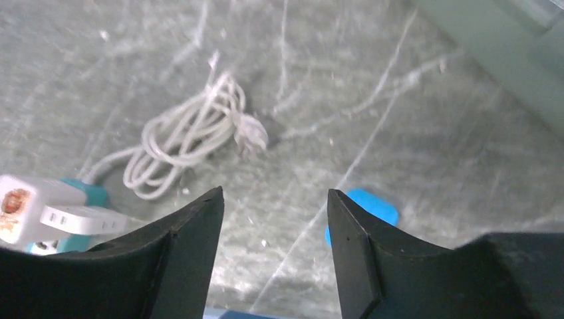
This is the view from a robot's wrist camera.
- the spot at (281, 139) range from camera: 32.6 centimeters.
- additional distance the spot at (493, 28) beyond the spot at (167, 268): 15.9 centimeters.
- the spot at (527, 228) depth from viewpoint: 26.4 centimeters.
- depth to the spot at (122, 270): 5.6 centimeters.
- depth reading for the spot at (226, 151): 33.8 centimeters.
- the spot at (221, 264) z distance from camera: 31.9 centimeters.
